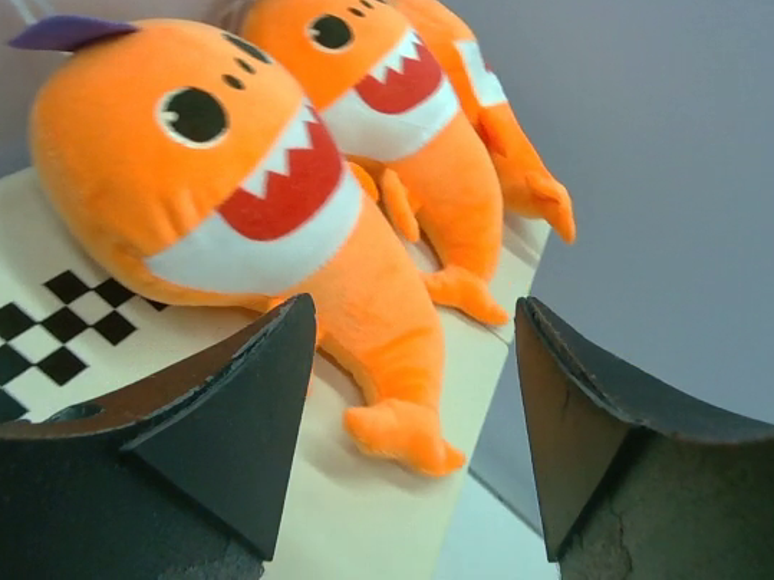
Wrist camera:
How much do the fingers need to go left or right to get in line with the cream board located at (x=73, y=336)? [cm] No need to be exact. Answer in JSON. Use signs: + is right. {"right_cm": -13}
The cream board: still ahead of the fingertips after they advance 1 centimeter in the direction they face? Answer in JSON. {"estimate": true}
